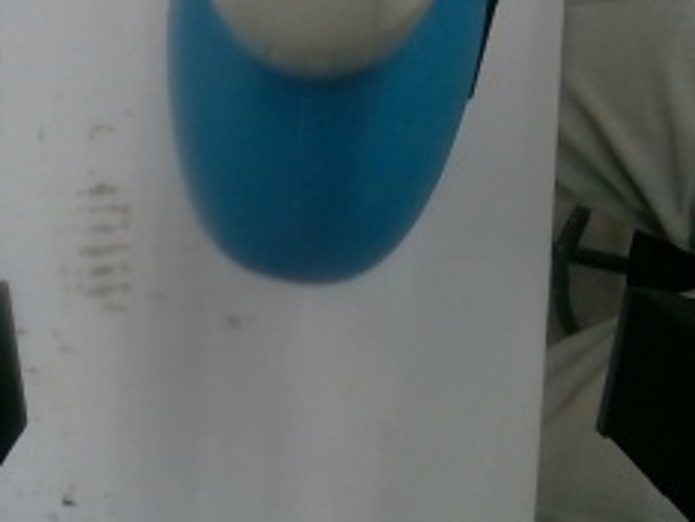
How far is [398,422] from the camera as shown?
34.9cm

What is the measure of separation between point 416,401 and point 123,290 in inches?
6.67

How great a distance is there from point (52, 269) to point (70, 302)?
2.1cm

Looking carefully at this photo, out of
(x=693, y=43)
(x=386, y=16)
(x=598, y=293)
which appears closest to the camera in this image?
(x=386, y=16)

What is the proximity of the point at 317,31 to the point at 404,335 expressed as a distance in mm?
277

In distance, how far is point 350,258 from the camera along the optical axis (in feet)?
0.40

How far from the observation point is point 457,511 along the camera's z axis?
1.146 feet

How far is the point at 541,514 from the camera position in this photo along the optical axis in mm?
499

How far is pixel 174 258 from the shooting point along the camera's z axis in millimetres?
346

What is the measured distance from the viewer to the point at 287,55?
84 millimetres

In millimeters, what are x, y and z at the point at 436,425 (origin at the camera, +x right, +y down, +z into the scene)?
(46, 87, 349)

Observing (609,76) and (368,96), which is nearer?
(368,96)

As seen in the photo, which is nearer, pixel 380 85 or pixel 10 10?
pixel 380 85

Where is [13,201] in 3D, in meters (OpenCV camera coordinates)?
(-0.189, -0.035, 0.345)

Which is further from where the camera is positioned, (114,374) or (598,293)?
(598,293)

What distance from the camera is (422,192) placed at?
4.69 inches

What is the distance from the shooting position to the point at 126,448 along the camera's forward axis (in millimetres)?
347

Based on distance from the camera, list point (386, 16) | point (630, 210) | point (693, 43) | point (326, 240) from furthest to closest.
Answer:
point (630, 210) → point (693, 43) → point (326, 240) → point (386, 16)

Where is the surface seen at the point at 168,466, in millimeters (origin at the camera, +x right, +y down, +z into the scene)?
(-100, 115, 347)

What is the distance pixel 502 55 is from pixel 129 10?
0.20 meters

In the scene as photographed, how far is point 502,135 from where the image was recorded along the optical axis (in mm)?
348

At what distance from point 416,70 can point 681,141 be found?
43.3cm

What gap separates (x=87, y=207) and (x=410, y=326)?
188mm
